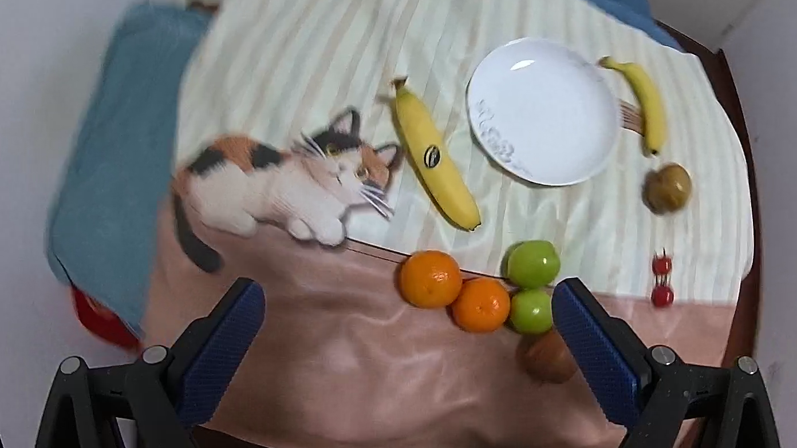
**If a gripper is opened to exactly fit the white plate at (542, 110) and then used on the orange at (431, 275), would the opening be too narrow or too wide?
[1] too narrow
[2] too wide**
2

**For the sentence 'the orange at (431, 275) is ___ than the white plate at (542, 110)', which word would give a wrong statement, smaller or bigger?
[1] bigger
[2] smaller**
1

